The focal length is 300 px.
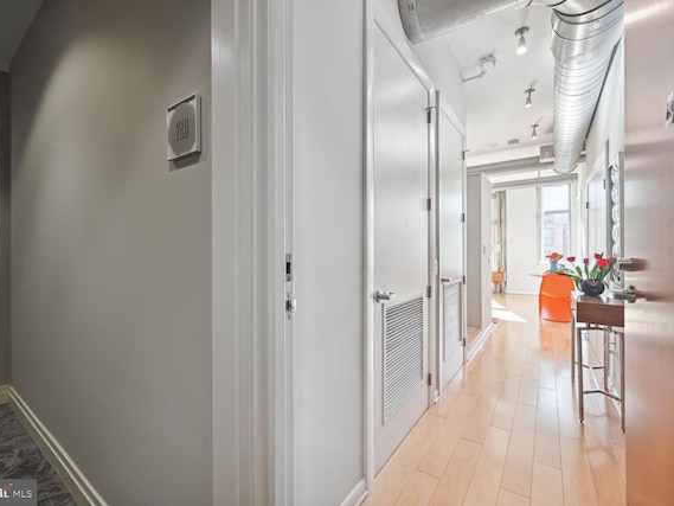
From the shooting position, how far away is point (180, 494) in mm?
965

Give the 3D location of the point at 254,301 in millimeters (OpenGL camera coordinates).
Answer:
(-212, -124, -753)

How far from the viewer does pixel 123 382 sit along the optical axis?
1198 mm

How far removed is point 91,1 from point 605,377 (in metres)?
4.26

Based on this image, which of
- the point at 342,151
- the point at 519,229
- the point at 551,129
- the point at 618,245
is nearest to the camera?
the point at 342,151

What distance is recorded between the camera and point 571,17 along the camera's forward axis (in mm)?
1818

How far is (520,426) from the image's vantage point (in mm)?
2018

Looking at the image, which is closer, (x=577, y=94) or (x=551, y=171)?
(x=577, y=94)

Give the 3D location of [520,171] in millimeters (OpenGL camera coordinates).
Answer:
(3357, 1497, -5493)

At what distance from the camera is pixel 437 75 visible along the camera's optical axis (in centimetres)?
249

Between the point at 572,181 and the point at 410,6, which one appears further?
the point at 572,181

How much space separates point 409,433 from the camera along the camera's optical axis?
192 cm

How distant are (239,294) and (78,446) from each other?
5.15 ft

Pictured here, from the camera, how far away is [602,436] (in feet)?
6.26

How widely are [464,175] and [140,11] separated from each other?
3.00m

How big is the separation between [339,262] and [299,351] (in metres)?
0.40

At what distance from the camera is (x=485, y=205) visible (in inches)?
166

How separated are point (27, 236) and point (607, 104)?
4948mm

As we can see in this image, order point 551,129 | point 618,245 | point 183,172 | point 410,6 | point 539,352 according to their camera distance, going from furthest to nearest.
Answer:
point 551,129 > point 539,352 > point 618,245 > point 410,6 > point 183,172

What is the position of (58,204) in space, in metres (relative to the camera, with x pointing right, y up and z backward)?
(-1.59, 0.28, -1.68)

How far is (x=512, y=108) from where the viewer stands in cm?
402

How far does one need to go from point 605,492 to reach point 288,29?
2388 mm

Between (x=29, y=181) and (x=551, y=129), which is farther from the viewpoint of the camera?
(x=551, y=129)
